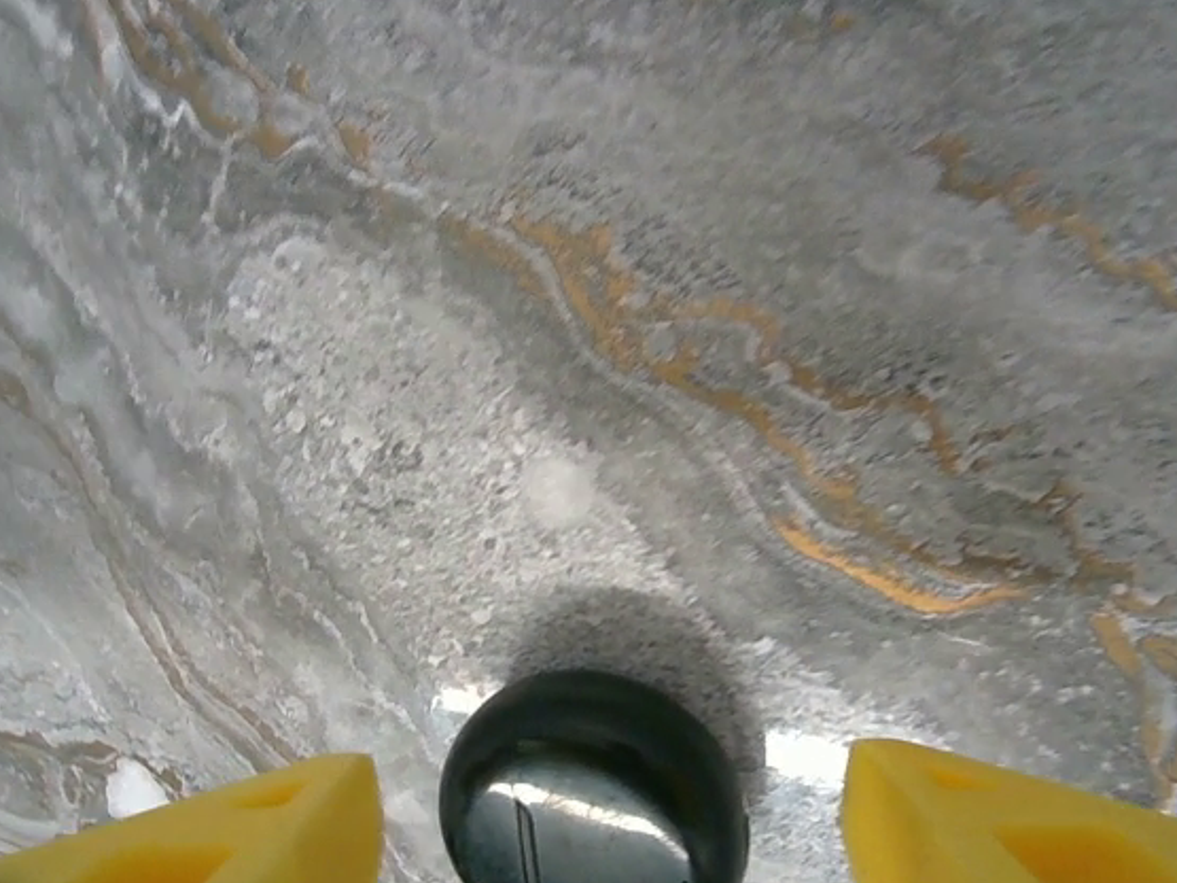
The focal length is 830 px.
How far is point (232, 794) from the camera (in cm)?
7.9
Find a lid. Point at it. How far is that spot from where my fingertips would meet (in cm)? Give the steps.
Where the fingertips would meet: pixel (610, 783), depth ~ 9.3 cm
Lid: pixel (590, 807), depth ~ 12.0 cm
Forward = object depth - fingertip depth = 12.0 - 9.3 = 2.7 cm
Right of the fingertips ~ -0.3 cm
Down from the fingertips ~ 1.4 cm
Total distance = sqrt(forward**2 + right**2 + down**2) = sqrt(2.7**2 + (-0.3)**2 + 1.4**2) = 3.1 cm
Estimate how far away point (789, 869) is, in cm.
13.5
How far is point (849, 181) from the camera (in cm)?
10.5
